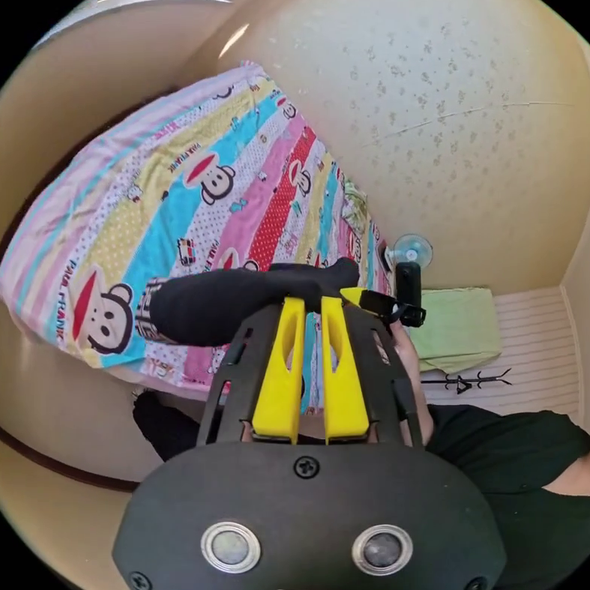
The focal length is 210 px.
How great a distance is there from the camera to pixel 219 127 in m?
0.57

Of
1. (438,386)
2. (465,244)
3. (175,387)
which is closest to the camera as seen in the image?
(175,387)

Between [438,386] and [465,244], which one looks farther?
[438,386]

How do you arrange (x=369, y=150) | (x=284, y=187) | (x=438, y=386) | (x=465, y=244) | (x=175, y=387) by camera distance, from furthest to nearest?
(x=438, y=386) > (x=465, y=244) > (x=369, y=150) > (x=284, y=187) > (x=175, y=387)

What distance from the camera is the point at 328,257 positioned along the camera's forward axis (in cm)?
96.3

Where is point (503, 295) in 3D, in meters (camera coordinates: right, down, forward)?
(2.487, -0.019, 1.751)

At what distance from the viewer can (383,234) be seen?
162.3cm

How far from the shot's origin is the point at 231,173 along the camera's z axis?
0.60 metres

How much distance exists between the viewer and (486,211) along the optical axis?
111.0cm

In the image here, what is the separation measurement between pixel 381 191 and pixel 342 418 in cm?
157.8

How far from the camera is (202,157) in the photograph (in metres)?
0.52

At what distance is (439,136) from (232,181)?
121.4 cm

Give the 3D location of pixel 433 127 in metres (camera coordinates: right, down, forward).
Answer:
(0.766, -0.984, 0.822)

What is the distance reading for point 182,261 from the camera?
0.47 m

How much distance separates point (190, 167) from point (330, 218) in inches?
28.58

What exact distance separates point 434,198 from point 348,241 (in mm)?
782

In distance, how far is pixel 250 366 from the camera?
81 millimetres

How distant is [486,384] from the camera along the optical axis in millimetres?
1538

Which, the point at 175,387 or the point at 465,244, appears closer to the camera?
the point at 175,387

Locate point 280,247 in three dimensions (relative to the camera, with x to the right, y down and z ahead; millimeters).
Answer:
(-53, -165, 722)

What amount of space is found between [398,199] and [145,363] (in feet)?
5.37

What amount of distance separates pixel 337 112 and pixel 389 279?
4.081 feet

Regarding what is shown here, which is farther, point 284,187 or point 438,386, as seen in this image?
point 438,386
